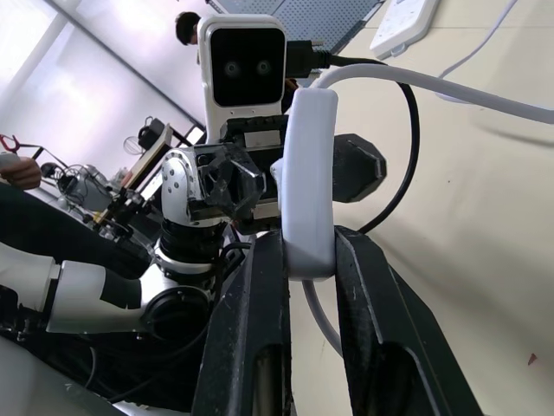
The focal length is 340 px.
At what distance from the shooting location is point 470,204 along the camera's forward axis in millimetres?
268

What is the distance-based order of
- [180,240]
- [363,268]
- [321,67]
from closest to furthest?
[363,268]
[321,67]
[180,240]

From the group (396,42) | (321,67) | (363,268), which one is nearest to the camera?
(363,268)

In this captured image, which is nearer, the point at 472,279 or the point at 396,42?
the point at 472,279

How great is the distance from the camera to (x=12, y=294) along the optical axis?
0.279m

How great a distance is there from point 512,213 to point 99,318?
35.3 centimetres

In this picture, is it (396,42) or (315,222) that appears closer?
(315,222)

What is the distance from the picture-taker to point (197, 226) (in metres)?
0.300

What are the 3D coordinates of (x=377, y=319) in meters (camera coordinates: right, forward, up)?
(0.019, 0.062, -0.020)

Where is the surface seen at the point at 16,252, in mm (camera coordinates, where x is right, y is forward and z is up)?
(-229, 301, -40)

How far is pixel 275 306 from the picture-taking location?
6.4 centimetres

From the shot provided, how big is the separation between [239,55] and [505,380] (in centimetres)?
23.1

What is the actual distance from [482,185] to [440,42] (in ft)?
0.882

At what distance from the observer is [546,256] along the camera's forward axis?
0.677 feet

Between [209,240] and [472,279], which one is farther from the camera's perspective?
[209,240]

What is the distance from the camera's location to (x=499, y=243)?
0.233m

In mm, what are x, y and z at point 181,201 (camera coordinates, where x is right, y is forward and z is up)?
(-73, 274, 5)

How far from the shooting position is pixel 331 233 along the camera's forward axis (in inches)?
3.51

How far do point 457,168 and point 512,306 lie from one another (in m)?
0.133

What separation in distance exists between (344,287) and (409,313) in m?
0.018

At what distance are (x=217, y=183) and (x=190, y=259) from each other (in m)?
0.162

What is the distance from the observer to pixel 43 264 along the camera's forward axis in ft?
1.005

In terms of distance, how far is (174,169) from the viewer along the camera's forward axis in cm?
26.6
